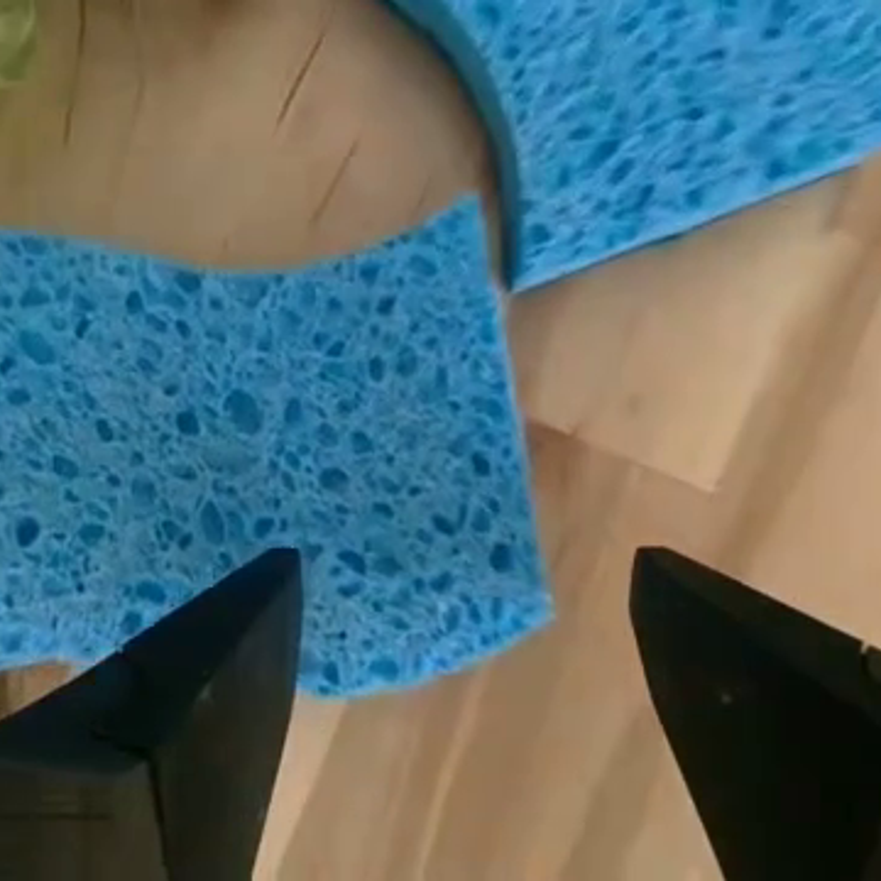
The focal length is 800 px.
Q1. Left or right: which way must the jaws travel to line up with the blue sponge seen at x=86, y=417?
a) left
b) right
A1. a) left

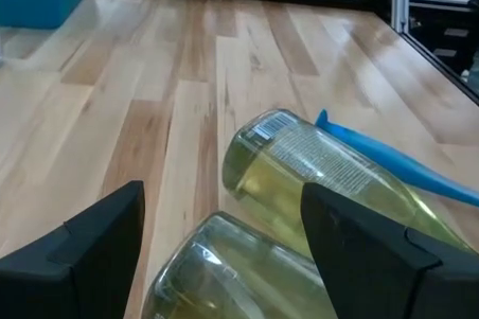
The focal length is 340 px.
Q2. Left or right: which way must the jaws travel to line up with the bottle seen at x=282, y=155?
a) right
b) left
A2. a) right

